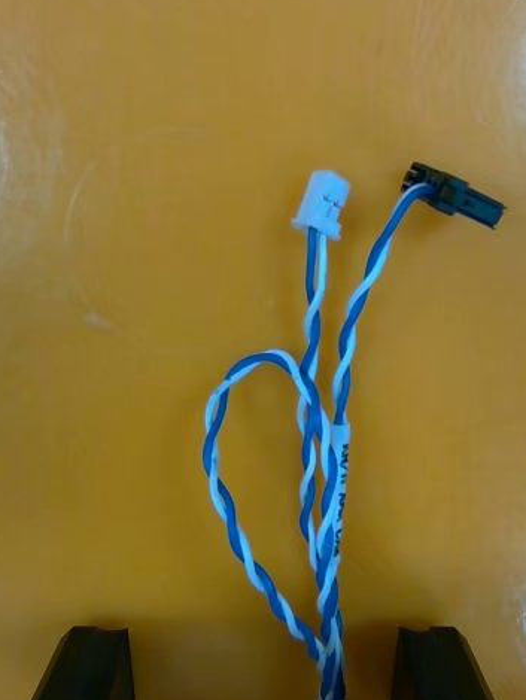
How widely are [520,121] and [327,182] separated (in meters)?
0.03

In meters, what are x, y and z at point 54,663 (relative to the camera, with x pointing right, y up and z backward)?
(-0.032, -0.048, -0.089)

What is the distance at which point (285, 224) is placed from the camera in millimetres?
85

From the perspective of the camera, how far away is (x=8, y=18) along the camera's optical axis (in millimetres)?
79

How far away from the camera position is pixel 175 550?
0.10 metres

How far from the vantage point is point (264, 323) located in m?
0.09

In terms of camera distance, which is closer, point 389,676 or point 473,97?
point 473,97

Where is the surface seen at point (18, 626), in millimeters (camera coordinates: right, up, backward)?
(-42, -48, -100)

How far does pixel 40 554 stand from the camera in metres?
0.10

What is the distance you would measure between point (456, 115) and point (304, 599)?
0.261 feet

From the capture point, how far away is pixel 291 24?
79mm

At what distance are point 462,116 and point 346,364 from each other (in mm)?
38

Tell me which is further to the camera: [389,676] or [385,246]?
[389,676]

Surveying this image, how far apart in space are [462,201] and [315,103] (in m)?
0.02

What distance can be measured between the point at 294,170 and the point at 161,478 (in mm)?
51

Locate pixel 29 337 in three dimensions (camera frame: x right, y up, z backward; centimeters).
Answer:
(-3.5, 0.2, -8.8)

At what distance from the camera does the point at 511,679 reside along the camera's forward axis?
10.3cm

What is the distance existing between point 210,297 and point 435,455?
0.142ft

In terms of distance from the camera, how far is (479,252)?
86mm

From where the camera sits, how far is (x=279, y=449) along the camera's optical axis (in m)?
0.09
